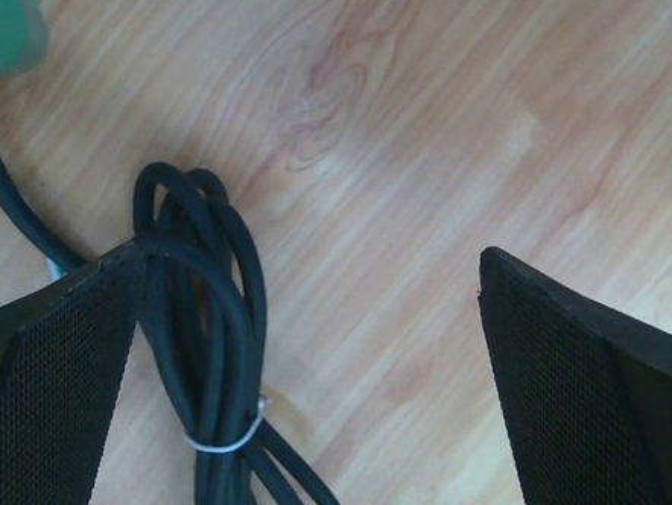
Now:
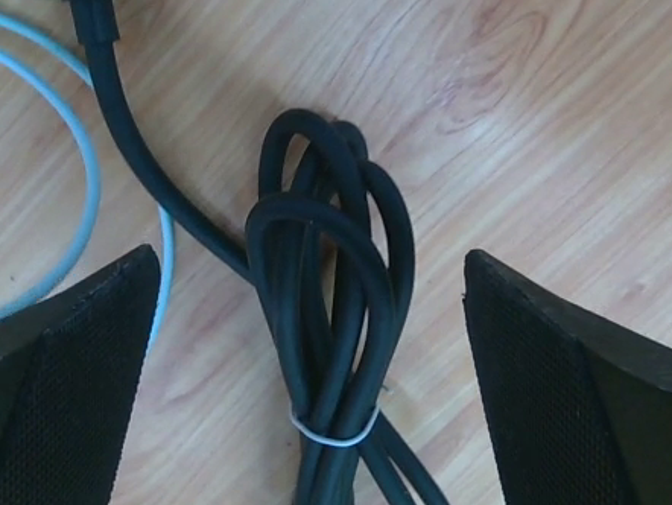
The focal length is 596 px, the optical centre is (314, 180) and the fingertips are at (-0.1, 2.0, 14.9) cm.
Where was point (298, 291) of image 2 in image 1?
[173, 316]
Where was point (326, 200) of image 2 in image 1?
[186, 238]
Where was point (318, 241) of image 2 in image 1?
[189, 271]
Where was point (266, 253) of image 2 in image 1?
[141, 285]
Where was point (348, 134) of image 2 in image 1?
[205, 181]
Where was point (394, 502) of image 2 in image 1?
[281, 501]
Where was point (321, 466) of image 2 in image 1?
[212, 474]
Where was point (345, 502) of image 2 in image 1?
out of view
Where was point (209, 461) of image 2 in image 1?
[121, 494]
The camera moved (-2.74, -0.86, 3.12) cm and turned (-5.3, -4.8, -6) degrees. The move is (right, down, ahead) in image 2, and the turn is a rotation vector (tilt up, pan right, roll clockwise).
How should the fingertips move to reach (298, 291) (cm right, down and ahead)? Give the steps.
Match in image 1: (173, 316)
Lens distortion: small
With the camera's turn undone = (173, 316) rotated by (5.3, 4.8, 6) degrees = (216, 245)
Parallax in x = 216 - 298 = -82 px
Pixels from centre = 216 - 314 = -98 px
Depth = (focal length · move right - pixels from centre · move ahead) / parallax = (596 · (-2.74) - (-98) · 3.12) / (-82) = (-1633.04 - (-305.76)) / (-82) = -1327.28 / (-82) = 16.2 cm
Right of the camera = (x - centre x) · depth / focal length = (298 - 314) · 16.2 / 596 = -0.4 cm
Down from the camera = (y - centre y) · depth / focal length = (291 - 180) · 16.2 / 596 = 3.0 cm
Offset = (right, down, depth) - fingertips = (-0.4, 3.0, 16.2) - (-0.1, 2.0, 14.9) = (-0.3, 1.0, 1.3) cm
Between the fingers? maybe
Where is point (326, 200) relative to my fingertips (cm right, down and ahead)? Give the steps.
Match in image 1: (186, 238)
Lens distortion: small
With the camera's turn undone = (186, 238) rotated by (5.3, 4.8, 6) degrees = (235, 171)
Parallax in x = 235 - 326 = -91 px
Pixels from centre = 235 - 314 = -79 px
Depth = (focal length · move right - pixels from centre · move ahead) / parallax = (596 · (-2.74) - (-79) · 3.12) / (-91) = (-1633.04 - (-246.48)) / (-91) = -1386.56 / (-91) = 15.2 cm
Right of the camera = (x - centre x) · depth / focal length = (326 - 314) · 15.2 / 596 = 0.3 cm
Down from the camera = (y - centre y) · depth / focal length = (200 - 180) · 15.2 / 596 = 0.5 cm
Offset = (right, down, depth) - fingertips = (0.3, 0.5, 15.2) - (-0.1, 2.0, 14.9) = (0.4, -1.5, 0.3) cm
Between the fingers? maybe
